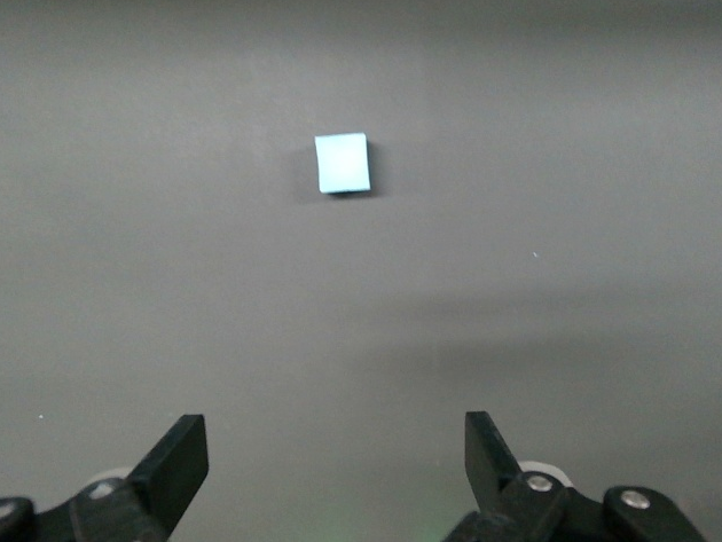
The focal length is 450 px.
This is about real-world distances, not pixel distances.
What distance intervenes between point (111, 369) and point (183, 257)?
0.635 feet

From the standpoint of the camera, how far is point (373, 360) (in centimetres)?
60.4

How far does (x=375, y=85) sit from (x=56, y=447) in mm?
668

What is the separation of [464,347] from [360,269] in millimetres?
177

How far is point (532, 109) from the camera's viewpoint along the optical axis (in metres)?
0.546

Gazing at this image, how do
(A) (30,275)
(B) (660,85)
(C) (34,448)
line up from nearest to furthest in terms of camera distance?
(B) (660,85)
(A) (30,275)
(C) (34,448)

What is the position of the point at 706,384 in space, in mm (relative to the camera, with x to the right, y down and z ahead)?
(477, 157, 602)

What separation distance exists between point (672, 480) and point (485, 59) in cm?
63.9

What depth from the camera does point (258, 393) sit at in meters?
0.615

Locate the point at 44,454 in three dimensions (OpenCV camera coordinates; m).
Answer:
(-0.456, 0.264, 0.637)

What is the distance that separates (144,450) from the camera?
2.078ft

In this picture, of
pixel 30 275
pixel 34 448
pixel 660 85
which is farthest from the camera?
pixel 34 448

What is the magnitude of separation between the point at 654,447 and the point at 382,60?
646 millimetres

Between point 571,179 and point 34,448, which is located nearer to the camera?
point 571,179

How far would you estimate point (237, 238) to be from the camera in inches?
22.84

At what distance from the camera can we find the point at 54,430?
2.070 feet

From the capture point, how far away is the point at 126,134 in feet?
1.837

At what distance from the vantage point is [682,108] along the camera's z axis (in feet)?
1.780

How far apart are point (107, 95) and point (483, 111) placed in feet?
1.532

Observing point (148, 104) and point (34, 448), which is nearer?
point (148, 104)

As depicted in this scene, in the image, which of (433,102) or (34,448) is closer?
(433,102)

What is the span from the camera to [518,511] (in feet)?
0.310

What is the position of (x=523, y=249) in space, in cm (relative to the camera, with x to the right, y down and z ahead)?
(21.1, -2.8, 57.6)
